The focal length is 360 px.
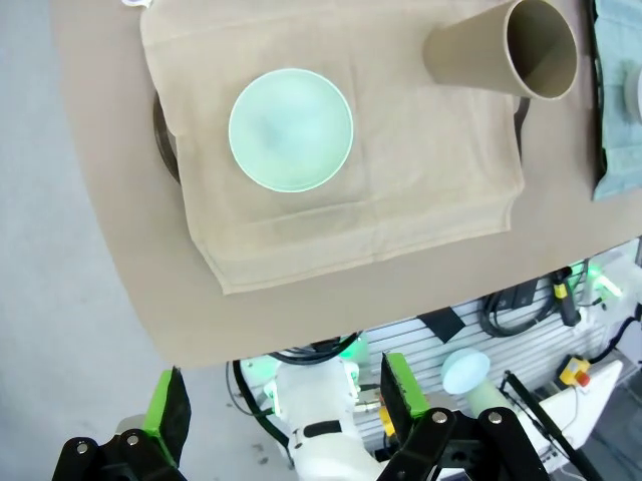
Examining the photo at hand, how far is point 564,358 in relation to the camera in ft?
2.763

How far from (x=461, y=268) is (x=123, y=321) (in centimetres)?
141.2

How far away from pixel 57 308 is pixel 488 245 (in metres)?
1.656

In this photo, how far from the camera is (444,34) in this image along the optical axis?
299 millimetres

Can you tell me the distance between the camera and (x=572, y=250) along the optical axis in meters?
0.501

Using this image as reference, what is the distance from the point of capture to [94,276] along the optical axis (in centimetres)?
131.0

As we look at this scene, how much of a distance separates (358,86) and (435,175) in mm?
138

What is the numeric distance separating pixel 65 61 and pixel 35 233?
126.2 centimetres

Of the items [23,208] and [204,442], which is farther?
[204,442]

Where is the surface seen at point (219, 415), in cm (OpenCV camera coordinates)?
(-48.0, 85.6, 168.9)

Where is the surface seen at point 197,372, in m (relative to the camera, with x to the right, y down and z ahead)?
(-0.535, 0.574, 1.561)

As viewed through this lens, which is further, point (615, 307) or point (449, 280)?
point (615, 307)

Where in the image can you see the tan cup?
(507,49)

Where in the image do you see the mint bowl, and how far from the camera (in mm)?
(291, 129), 328 mm

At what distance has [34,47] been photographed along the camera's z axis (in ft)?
3.013

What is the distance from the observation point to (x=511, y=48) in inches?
11.39

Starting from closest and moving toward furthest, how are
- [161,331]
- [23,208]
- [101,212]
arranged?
[101,212], [161,331], [23,208]

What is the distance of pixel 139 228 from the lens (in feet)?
1.276

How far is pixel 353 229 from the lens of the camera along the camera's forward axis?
15.89 inches
